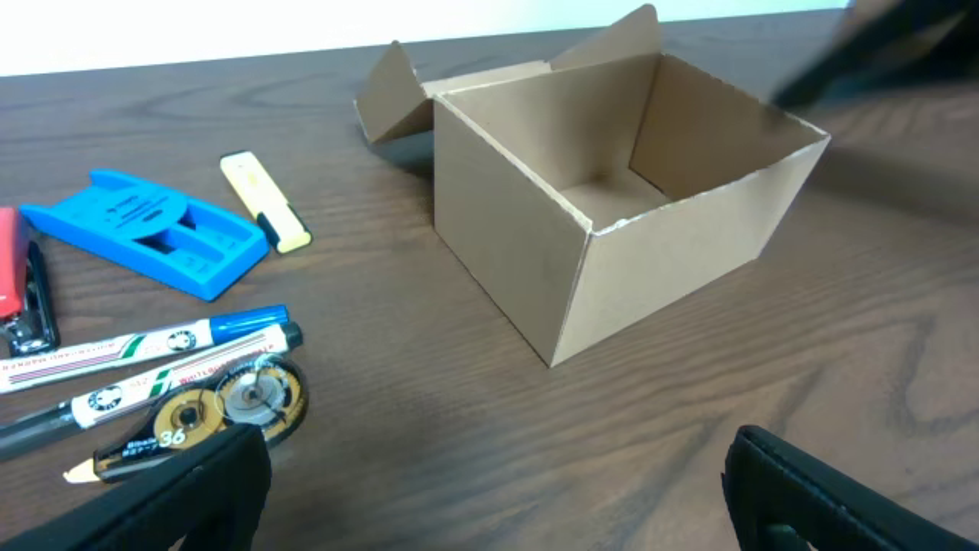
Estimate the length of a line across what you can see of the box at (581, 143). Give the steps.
Physical size ~ 21.4 cm
Edge pixels: (453, 249), (683, 61)
Size in pixels = sqrt((683 - 453)**2 + (249 - 61)**2) = 297 px
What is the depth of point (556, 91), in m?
0.339
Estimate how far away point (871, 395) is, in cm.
28.0
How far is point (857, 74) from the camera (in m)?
0.177
